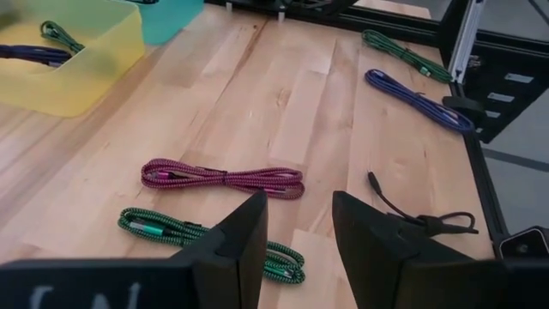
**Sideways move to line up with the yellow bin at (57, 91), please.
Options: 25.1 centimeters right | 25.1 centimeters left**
25.1 centimeters left

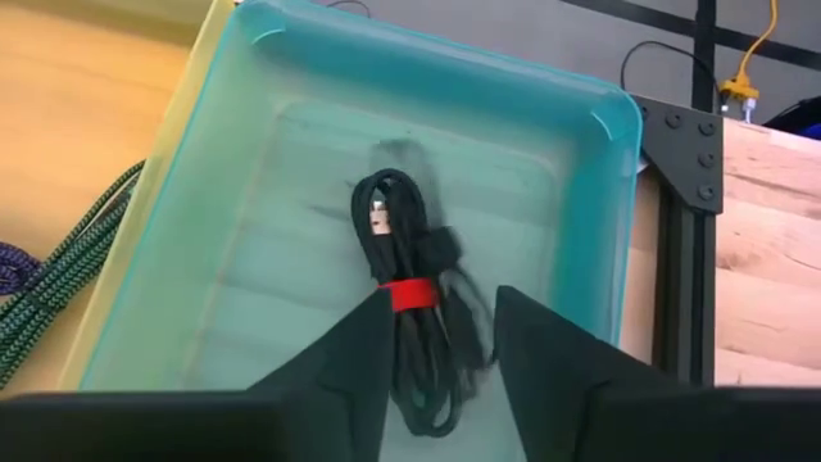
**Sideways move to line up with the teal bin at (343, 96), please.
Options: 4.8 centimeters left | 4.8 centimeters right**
4.8 centimeters left

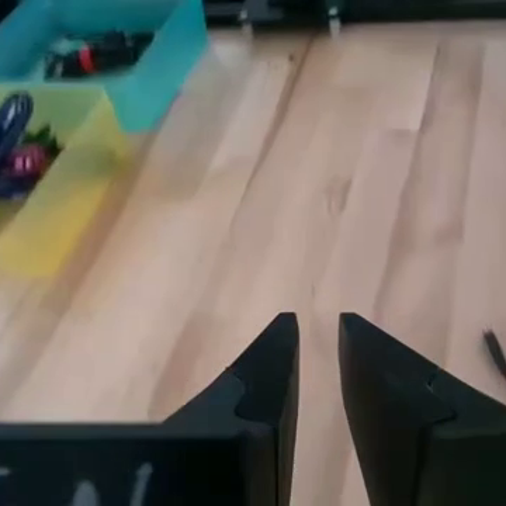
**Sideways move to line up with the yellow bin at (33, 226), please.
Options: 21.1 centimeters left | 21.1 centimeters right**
21.1 centimeters left

